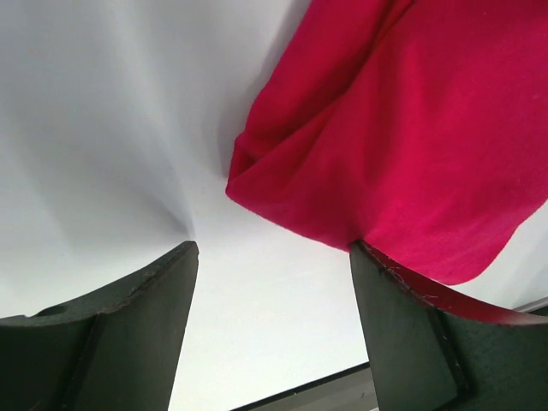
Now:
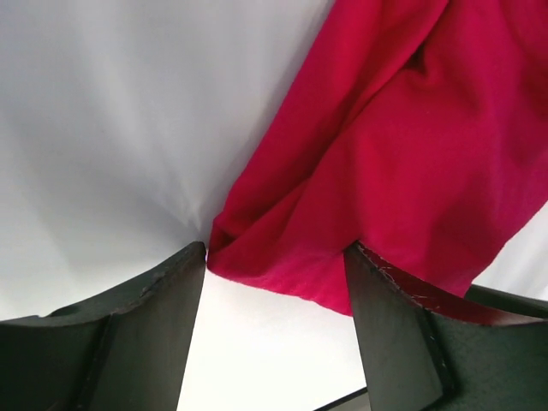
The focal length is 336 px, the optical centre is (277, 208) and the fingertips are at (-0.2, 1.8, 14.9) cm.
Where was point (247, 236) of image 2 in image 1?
[269, 160]
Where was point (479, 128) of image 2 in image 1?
[542, 37]
